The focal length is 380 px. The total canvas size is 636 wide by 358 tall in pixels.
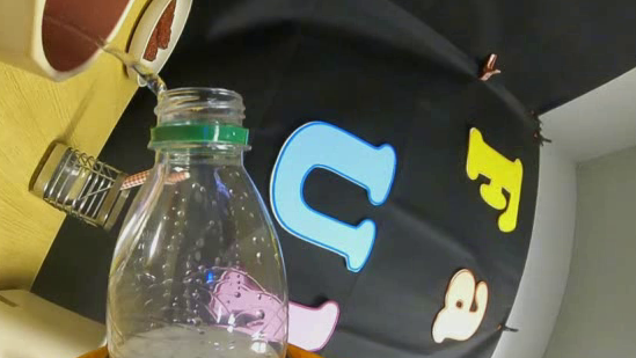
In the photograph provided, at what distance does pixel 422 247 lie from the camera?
0.99m

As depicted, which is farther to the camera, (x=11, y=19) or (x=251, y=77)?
(x=251, y=77)

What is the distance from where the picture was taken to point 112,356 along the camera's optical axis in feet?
0.30

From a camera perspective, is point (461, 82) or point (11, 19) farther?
point (461, 82)

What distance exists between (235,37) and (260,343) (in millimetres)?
931

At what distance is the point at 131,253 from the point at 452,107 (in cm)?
125.7

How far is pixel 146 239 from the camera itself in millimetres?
95

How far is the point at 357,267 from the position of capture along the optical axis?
87.2 centimetres

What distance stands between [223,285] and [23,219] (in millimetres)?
424

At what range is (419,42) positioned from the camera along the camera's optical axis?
1.18 meters

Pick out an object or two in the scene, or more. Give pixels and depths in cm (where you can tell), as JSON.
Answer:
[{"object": "clear plastic bottle", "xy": [196, 301]}, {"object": "small round cream dish", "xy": [160, 28], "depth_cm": 49.1}, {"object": "white boxy appliance", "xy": [16, 341], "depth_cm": 24.3}, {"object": "small clear ribbed glass", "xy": [80, 185]}, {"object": "thin stream", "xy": [132, 66]}]

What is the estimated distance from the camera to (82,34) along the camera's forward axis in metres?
0.12

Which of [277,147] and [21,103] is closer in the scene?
[21,103]

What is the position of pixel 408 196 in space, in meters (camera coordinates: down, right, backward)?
(0.050, 0.245, -1.002)

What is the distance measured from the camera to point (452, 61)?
1.25 meters

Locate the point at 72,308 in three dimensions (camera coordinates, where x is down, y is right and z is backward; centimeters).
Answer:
(27.8, -42.9, -54.5)

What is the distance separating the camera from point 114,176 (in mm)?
394

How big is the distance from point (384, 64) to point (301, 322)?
840 mm
